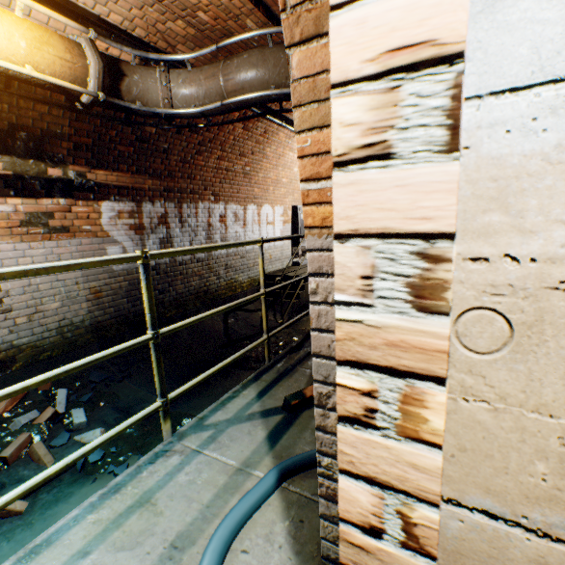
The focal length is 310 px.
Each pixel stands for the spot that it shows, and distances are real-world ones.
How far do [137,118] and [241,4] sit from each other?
222cm

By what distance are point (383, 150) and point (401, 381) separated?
36 cm

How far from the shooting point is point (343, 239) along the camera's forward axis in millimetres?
505

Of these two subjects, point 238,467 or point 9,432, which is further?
point 9,432

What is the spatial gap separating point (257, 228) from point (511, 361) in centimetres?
795

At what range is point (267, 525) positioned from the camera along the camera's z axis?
1.43 metres

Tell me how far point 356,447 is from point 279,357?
271 cm

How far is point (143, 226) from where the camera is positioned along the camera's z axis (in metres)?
5.39

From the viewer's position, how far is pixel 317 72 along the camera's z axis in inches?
34.9

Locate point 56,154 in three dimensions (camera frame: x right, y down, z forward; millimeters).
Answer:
(-2908, -1648, 4054)

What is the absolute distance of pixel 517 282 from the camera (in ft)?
2.12

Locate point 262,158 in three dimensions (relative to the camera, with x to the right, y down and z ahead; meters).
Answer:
(-0.48, -3.05, 7.63)

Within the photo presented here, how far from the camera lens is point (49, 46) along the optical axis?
2.48 m

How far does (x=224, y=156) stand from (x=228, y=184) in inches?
25.9

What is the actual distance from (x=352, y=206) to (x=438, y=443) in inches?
15.9

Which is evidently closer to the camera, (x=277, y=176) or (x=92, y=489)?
(x=92, y=489)

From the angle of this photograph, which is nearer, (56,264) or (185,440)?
(56,264)

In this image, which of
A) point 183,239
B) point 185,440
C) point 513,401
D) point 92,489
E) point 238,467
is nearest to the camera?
point 513,401

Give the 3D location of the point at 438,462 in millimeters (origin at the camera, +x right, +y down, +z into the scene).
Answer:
(254, 293, 495)

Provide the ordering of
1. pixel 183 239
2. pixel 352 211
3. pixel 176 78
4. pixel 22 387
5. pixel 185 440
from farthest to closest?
pixel 183 239
pixel 176 78
pixel 185 440
pixel 22 387
pixel 352 211

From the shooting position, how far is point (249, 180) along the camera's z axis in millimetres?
7653

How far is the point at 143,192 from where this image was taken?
530 cm

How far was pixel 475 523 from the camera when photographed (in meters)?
0.79
